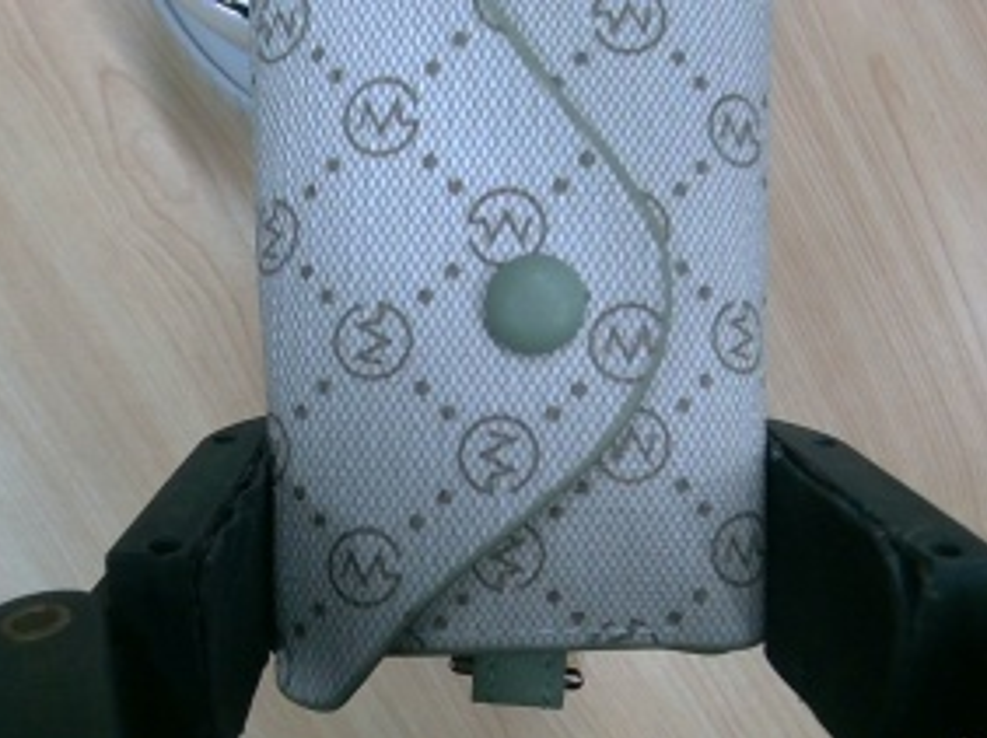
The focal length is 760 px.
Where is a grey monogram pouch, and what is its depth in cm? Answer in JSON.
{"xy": [512, 330], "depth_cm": 7.9}
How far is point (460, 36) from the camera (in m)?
0.08
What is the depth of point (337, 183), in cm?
7.9
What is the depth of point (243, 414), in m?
0.24
